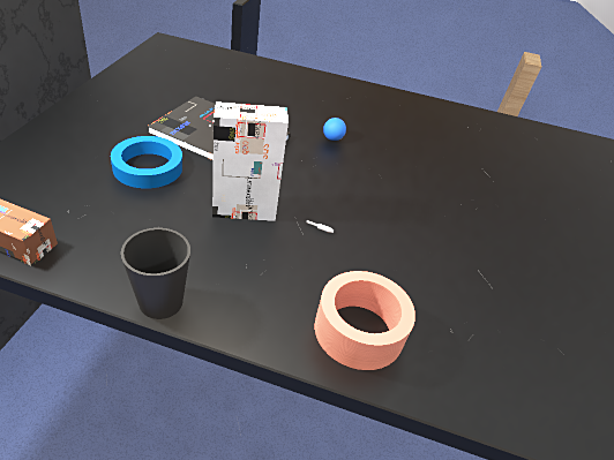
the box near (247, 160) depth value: 0.642 metres
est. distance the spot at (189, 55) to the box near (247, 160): 0.560 metres
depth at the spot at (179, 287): 0.534 metres
